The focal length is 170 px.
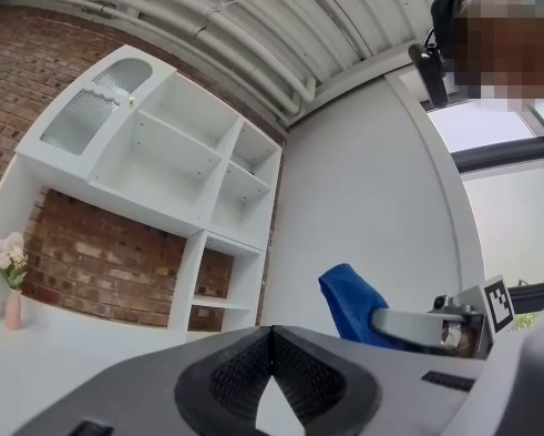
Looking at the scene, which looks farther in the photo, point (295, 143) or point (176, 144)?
point (295, 143)

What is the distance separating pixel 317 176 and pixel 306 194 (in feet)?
0.508

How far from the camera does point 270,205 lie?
0.852 m

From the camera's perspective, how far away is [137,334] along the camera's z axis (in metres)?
0.463

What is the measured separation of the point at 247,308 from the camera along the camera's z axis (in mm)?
611

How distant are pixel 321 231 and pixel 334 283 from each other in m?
0.864

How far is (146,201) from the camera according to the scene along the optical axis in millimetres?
458

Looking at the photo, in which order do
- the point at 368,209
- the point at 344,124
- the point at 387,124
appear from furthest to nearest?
1. the point at 344,124
2. the point at 387,124
3. the point at 368,209

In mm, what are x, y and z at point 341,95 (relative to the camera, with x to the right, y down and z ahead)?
(674, -1207, 1419)

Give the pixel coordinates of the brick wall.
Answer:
(103, 262)

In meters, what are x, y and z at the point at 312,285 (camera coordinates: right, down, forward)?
(0.231, 0.374, 0.869)

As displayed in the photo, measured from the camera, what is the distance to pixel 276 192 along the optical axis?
1432mm

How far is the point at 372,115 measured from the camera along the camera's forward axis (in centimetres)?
104.8

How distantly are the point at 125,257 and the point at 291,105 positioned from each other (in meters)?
1.586

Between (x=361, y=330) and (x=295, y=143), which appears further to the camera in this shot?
(x=295, y=143)

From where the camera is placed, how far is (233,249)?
0.717 meters

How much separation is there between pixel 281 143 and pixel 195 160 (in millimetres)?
1134

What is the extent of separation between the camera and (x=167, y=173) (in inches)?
29.37
